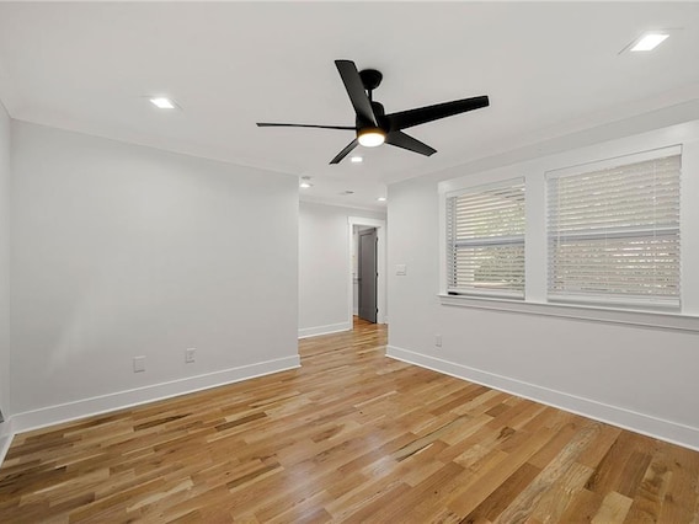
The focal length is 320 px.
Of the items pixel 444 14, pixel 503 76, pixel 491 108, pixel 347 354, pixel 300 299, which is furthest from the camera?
pixel 300 299

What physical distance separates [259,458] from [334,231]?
4.38 meters

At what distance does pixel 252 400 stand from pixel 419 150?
8.85 ft

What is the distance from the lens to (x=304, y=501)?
5.84 feet

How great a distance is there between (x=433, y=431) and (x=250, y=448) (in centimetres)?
136

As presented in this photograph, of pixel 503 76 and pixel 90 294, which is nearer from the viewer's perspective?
pixel 503 76

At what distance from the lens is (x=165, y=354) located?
3251mm

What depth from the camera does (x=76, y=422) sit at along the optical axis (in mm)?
2756

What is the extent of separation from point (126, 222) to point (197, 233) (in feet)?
1.98

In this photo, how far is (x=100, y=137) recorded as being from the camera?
2.95 m

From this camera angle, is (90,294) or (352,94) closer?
(352,94)

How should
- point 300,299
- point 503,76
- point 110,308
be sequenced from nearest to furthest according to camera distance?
point 503,76, point 110,308, point 300,299

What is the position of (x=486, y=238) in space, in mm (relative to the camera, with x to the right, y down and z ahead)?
(1501, -260, 3437)

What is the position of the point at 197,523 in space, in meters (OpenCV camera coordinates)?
(-0.75, 1.31, 1.65)

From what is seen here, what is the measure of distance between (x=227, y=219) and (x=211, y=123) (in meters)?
1.08

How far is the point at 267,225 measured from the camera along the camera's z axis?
3.91m

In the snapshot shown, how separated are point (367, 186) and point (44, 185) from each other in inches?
140

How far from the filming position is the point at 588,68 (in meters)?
1.95

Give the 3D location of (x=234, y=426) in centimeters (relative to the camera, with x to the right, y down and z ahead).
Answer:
(-92, 132, 264)

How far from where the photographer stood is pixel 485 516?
163 centimetres

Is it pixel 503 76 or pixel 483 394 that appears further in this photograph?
pixel 483 394

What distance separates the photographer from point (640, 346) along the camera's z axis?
2359 millimetres

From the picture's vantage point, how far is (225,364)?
11.8 ft
